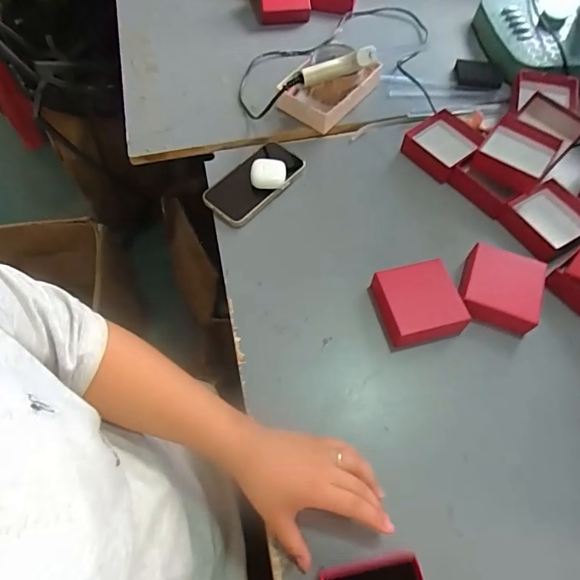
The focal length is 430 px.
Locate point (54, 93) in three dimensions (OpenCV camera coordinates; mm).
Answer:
(-552, -460, 1018)

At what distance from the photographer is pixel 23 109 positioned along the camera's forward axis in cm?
152.9

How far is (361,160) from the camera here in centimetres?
67.2

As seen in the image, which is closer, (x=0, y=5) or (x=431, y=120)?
(x=431, y=120)

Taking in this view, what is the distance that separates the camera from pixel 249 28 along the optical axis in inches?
31.78

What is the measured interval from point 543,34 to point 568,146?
25.7 centimetres

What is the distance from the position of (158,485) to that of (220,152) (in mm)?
471

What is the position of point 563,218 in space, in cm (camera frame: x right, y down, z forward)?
(38.9, -10.2, 61.9)

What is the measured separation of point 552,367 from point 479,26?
66.0 centimetres

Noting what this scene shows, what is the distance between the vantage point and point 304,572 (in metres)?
0.403

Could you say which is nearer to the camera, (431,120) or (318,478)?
(318,478)

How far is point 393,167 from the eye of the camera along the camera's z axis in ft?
2.187

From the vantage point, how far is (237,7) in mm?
861

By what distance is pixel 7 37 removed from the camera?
1.101 meters

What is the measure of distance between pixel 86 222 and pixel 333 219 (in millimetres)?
639

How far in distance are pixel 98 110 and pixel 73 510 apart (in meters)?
1.032

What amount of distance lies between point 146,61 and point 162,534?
75.6 cm

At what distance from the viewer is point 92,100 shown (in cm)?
104.4

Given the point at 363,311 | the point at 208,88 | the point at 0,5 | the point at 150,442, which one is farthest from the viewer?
the point at 0,5

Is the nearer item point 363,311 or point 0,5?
point 363,311

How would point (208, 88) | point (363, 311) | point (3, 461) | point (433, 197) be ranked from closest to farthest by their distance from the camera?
point (3, 461)
point (363, 311)
point (433, 197)
point (208, 88)

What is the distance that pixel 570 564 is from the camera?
1.428 ft

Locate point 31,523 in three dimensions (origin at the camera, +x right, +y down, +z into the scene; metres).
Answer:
(-0.152, 0.138, 0.256)
